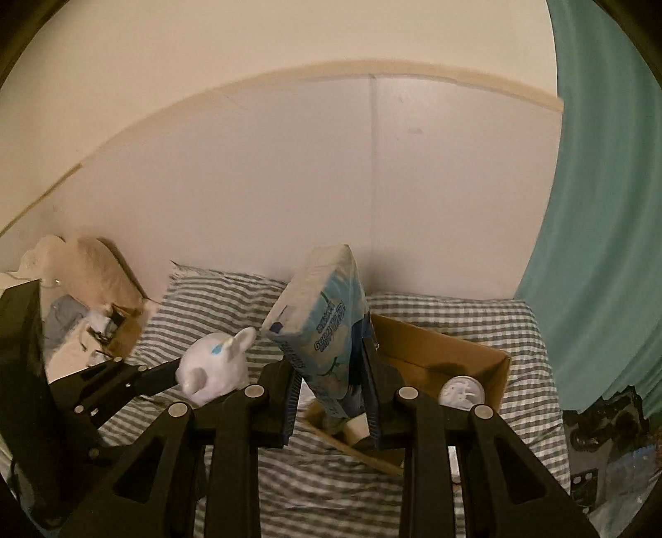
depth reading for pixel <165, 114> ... 14.4in.
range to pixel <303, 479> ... 10.3in.
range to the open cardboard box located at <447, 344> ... 12.8in.
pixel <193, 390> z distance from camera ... 6.0in.
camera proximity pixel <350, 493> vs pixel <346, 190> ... Pixel <350, 493>.
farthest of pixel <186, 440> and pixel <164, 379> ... Pixel <164, 379>.
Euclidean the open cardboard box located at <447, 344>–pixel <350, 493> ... 9.7in.
